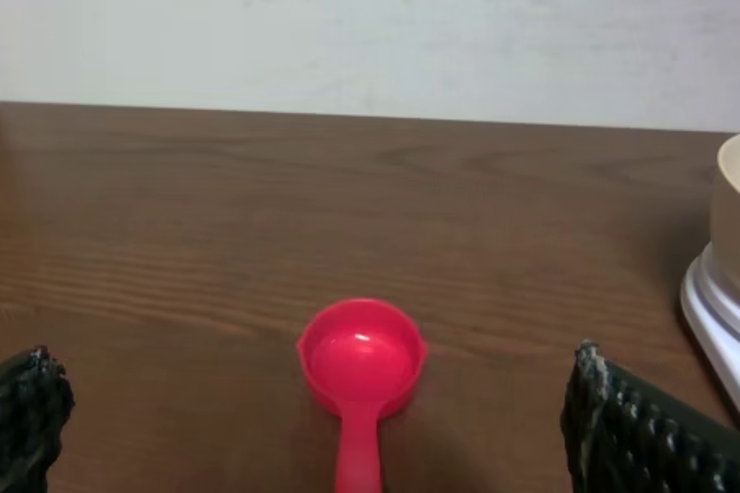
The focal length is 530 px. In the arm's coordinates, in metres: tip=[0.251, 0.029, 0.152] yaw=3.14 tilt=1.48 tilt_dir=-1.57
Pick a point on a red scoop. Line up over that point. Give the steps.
Red scoop: at (362, 362)
Where the gripper would land: below the picture
Gap right in the picture ≈ 0.021 m
Gap up in the picture ≈ 0.139 m
Picture right, in the arm's axes = (cos(yaw), sin(yaw)) = (cos(3.14), sin(3.14)) = (-1.000, 0.002)
Picture up, in the arm's axes = (-sin(yaw), cos(yaw)) = (-0.002, -1.000)
Move = gap right × picture right + gap up × picture up = 0.021 × (-1.000, 0.002) + 0.139 × (-0.002, -1.000) = (-0.021, -0.139) m
New position = tip + move = (0.251, 0.029) + (-0.021, -0.139) = (0.230, -0.110) m
Length of the move = √((-0.021)² + (-0.139)²) = 0.141 m
Lined up to begin with (within 0.02 m)? 0.141 ≥ 0.02, so no
